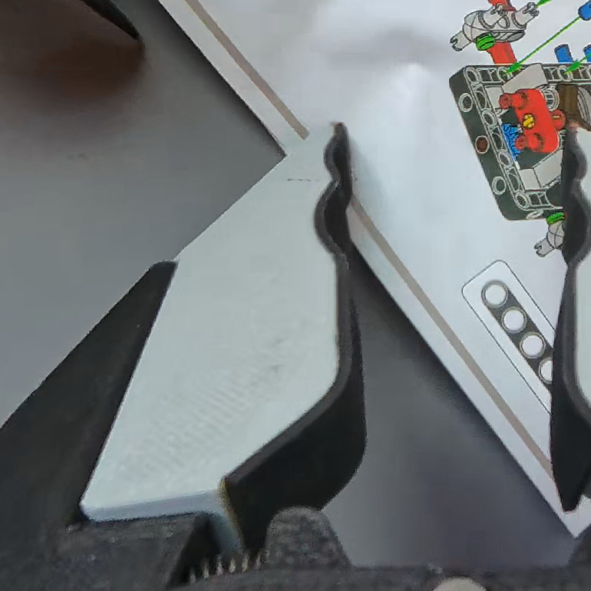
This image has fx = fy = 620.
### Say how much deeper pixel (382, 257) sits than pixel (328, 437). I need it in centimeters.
8.1

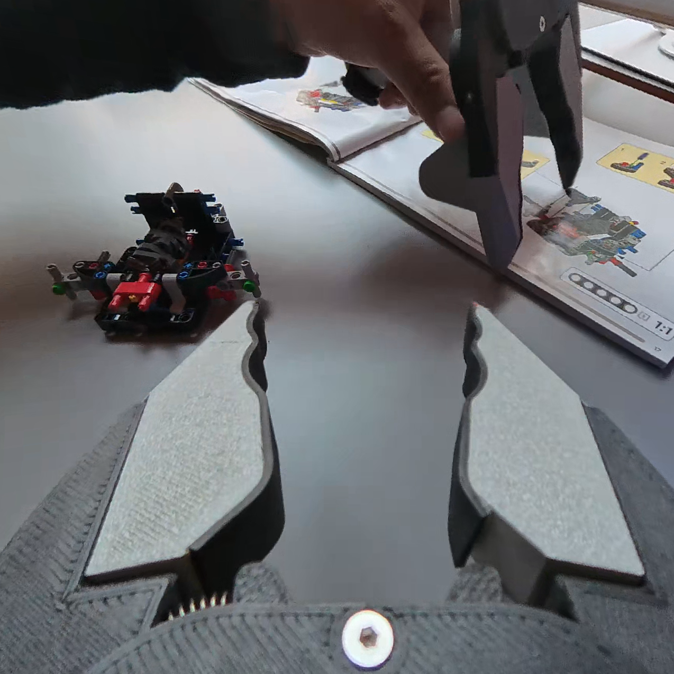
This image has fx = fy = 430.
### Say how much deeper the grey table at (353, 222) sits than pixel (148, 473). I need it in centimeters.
21.8

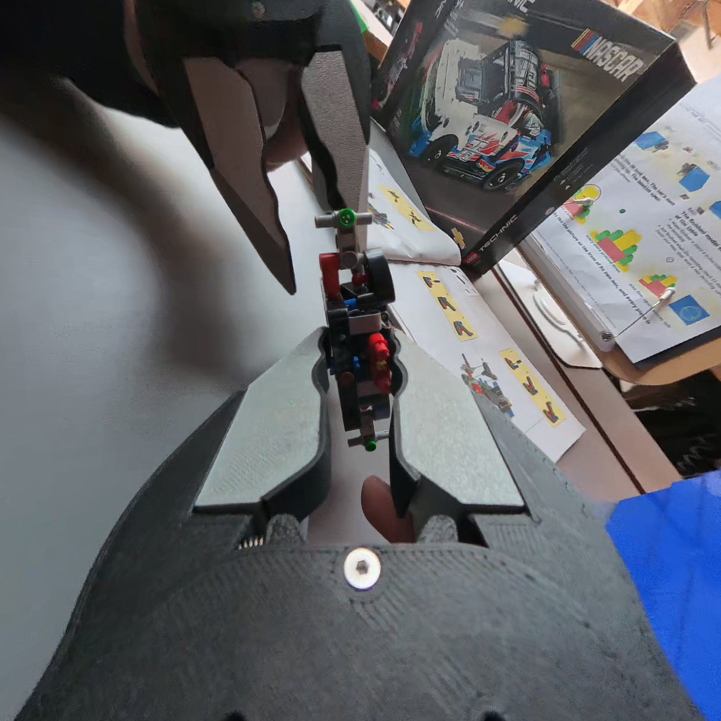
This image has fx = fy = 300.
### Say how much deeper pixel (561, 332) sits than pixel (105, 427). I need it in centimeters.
37.5

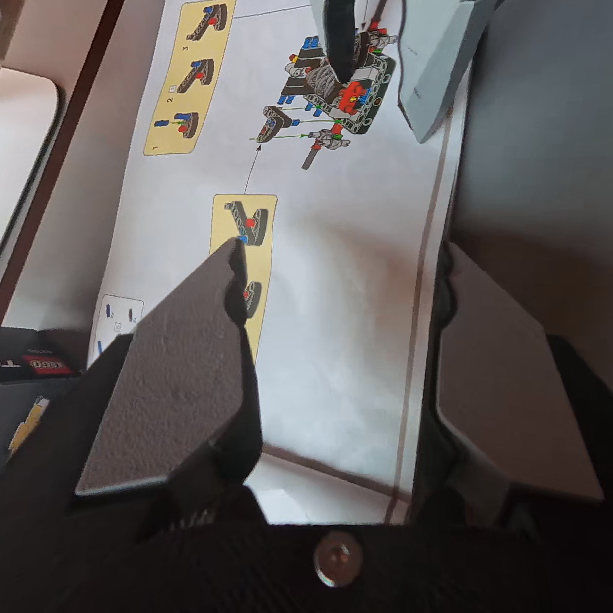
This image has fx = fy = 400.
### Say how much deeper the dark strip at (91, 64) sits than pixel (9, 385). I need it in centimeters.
8.1

